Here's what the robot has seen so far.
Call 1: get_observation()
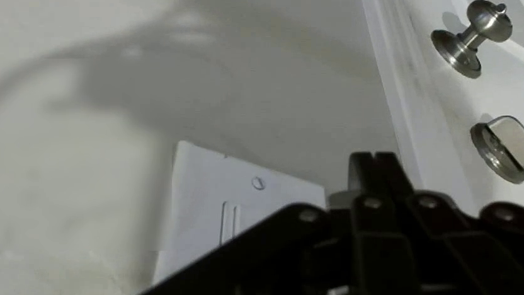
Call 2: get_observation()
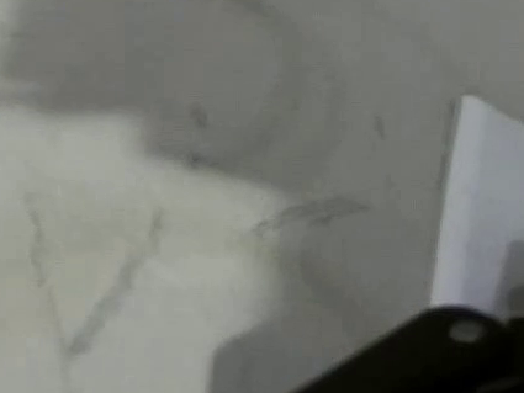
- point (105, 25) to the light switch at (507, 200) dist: 0.085 m.
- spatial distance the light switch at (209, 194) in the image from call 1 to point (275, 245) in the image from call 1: 0.100 m.
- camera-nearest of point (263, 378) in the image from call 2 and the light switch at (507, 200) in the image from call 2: Point (263, 378) in the image from call 2.
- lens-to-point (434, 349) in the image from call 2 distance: 0.114 m.
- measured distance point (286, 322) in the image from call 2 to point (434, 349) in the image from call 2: 0.041 m.
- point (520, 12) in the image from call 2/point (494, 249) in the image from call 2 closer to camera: Point (494, 249) in the image from call 2.
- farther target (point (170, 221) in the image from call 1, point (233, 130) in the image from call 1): Point (233, 130) in the image from call 1.
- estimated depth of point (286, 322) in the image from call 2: 0.152 m.
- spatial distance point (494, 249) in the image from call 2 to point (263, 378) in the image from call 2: 0.057 m.
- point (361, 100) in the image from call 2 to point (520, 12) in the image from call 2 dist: 0.066 m.
